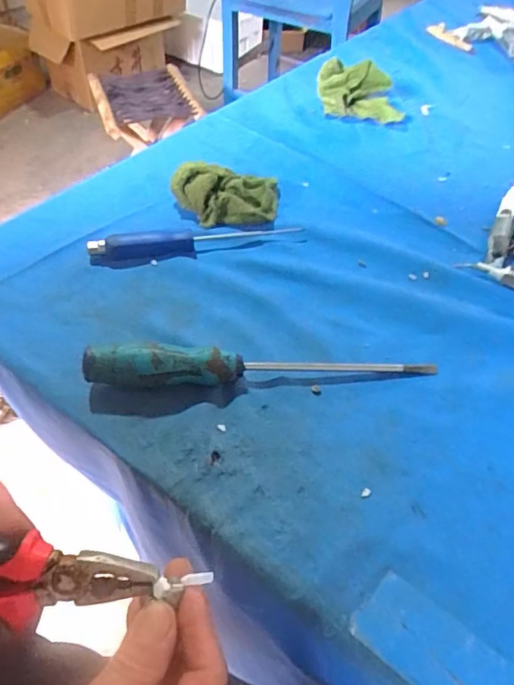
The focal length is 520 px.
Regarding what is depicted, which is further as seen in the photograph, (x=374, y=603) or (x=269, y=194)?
(x=269, y=194)

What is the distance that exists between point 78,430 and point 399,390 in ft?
0.755

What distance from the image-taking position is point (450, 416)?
1.196 feet

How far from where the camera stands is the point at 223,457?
1.100 feet

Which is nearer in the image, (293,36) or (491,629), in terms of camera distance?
(491,629)

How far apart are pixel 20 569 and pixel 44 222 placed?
1.113 ft

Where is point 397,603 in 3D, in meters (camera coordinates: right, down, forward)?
(0.077, 0.144, 0.283)

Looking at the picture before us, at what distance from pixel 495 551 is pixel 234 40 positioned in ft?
6.449

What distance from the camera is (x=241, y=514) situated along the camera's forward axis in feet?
1.026

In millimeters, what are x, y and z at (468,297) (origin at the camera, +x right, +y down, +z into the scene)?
(180, -38, 441)

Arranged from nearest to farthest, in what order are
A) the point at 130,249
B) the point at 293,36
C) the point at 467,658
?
the point at 467,658, the point at 130,249, the point at 293,36

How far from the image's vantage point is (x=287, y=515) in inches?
12.30

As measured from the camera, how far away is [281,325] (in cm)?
41.3

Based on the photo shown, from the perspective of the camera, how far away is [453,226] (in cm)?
50.9

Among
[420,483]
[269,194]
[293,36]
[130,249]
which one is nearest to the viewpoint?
[420,483]

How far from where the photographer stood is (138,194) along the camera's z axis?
53.4 centimetres

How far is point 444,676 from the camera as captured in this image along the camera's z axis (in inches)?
10.28

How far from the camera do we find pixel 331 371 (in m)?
0.382

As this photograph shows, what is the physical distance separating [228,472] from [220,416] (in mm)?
41

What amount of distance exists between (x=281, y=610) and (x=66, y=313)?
0.274m

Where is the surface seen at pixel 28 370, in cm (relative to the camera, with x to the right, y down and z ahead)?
(-16.7, 2.1, 37.8)

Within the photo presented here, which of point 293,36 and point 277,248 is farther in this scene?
point 293,36

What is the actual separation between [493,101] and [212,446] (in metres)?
0.642
